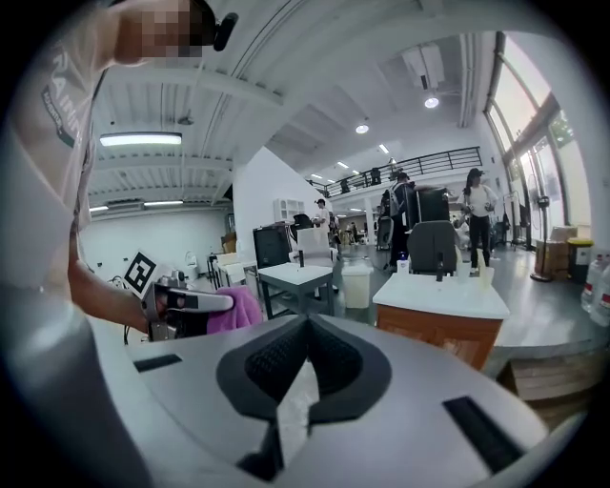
Question: Which of these is closer to the viewer: point (190, 276) or point (286, 144)?
Answer: point (190, 276)

Question: Tell me how far into the scene point (308, 229) sits, measured from the camera. [metres] Leave out the unit.
Answer: 2.12

Question: Tell me if point (383, 184) is nearer to the camera than 10 metres.
Answer: Yes.

Question: Give me the direct distance from point (383, 184) to point (286, 144). [metres] Leave out the unit.
Answer: 5.19

